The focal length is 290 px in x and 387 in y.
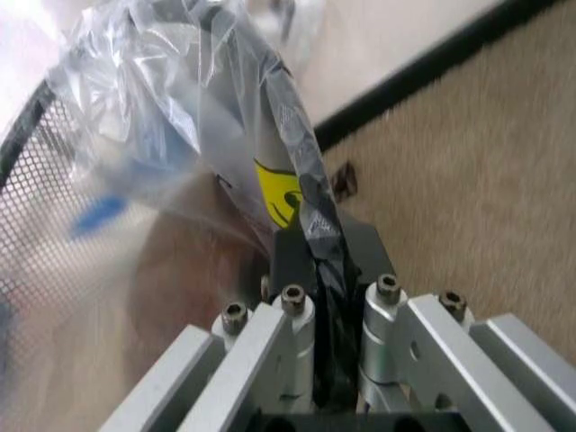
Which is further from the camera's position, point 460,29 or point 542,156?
point 460,29

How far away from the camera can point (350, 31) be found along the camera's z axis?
40.3 centimetres

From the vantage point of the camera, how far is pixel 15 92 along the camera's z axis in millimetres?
411

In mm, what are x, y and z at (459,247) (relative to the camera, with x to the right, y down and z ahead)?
(228, 27, 379)

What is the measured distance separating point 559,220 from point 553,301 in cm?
7.2

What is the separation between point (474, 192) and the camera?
389mm

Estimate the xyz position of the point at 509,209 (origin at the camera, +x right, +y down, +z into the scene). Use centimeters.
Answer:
(28.2, -1.1, 36.1)

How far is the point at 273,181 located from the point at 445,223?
0.35 meters

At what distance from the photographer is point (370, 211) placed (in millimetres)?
464

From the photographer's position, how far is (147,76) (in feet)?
0.43

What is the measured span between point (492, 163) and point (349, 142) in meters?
0.22

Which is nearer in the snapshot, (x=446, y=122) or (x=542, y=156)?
(x=542, y=156)

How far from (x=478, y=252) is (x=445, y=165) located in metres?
0.11

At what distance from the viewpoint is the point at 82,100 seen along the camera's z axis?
152 mm

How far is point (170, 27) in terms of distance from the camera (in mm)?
119

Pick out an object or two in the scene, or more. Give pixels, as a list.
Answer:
- mesh (31, 172)
- bag (306, 193)

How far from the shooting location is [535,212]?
344mm
